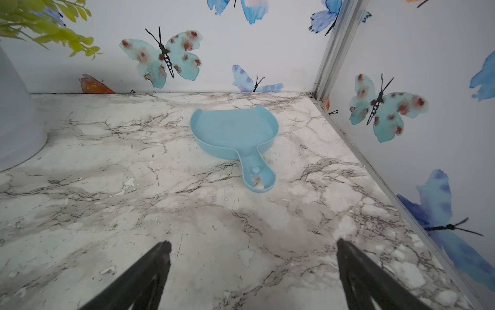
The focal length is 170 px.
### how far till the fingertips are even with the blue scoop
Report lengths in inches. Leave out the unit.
7.9

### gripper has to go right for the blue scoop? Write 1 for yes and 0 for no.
0

